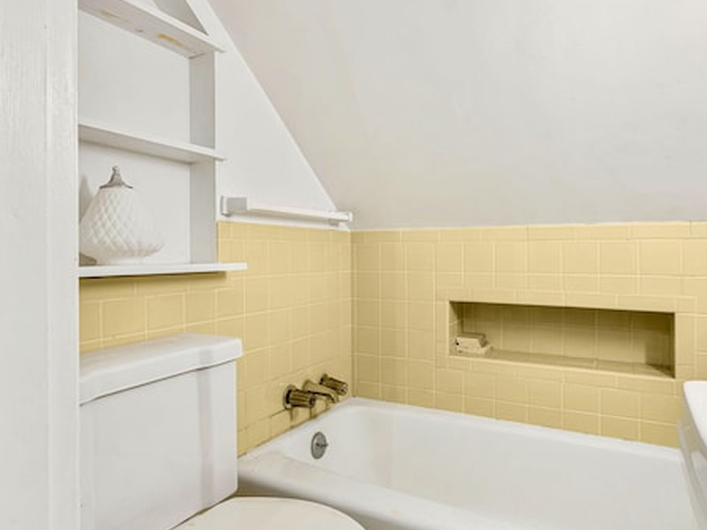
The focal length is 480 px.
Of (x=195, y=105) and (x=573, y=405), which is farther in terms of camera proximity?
(x=573, y=405)

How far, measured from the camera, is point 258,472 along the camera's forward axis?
1.43 meters

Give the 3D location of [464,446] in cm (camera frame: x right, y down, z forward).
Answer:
(44, 72, 189)

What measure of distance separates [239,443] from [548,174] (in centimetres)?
141

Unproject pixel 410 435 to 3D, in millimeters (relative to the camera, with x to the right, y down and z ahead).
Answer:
(238, 709, 1992)

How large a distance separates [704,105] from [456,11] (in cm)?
75

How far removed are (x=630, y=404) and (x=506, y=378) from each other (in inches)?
17.3

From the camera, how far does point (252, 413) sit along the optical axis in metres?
1.68

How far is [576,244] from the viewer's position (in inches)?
71.0

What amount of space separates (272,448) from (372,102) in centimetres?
124

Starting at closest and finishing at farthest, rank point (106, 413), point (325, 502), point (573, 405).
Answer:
1. point (106, 413)
2. point (325, 502)
3. point (573, 405)

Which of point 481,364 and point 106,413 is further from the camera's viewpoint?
point 481,364

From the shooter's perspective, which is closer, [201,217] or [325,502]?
[325,502]

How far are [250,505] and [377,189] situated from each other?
127 cm

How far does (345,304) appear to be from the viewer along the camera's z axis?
2224 millimetres

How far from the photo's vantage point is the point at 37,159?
52 cm

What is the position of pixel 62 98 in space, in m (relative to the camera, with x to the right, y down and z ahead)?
(-0.33, -0.19, 0.55)

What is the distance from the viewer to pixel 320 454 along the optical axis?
6.03 feet

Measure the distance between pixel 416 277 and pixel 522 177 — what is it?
24.6 inches

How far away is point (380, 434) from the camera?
2.04m

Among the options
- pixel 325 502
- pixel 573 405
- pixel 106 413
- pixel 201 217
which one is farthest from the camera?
pixel 573 405

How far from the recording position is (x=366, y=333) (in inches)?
87.7

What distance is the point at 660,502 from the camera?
1.55 metres
